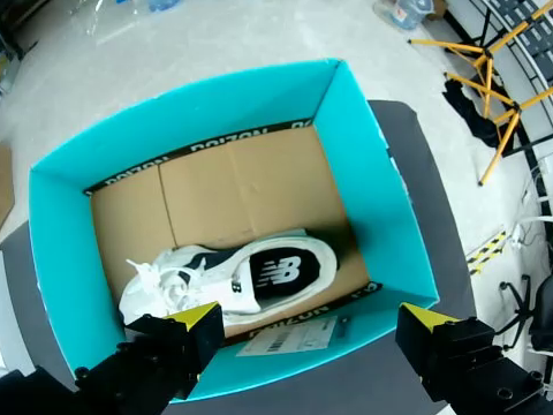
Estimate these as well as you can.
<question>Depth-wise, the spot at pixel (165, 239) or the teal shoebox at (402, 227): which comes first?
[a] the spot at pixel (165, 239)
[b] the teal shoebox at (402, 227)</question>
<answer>[b] the teal shoebox at (402, 227)</answer>
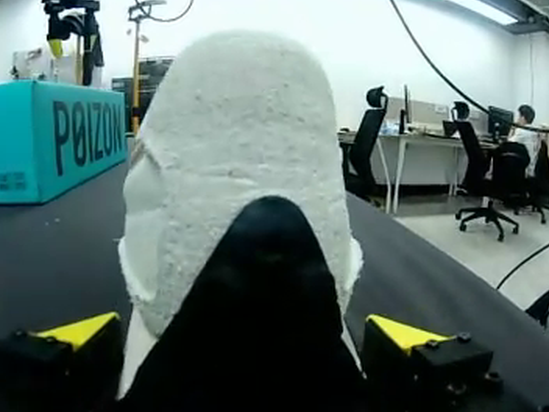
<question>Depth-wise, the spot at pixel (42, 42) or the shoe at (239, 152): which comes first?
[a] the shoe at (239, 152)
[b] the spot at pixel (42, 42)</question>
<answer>[a] the shoe at (239, 152)</answer>
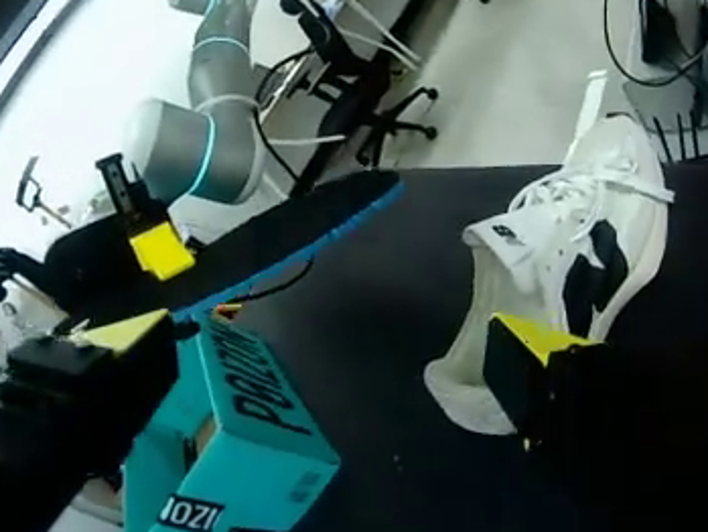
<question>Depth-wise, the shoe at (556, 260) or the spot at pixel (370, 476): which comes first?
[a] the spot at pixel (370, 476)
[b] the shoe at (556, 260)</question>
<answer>[b] the shoe at (556, 260)</answer>
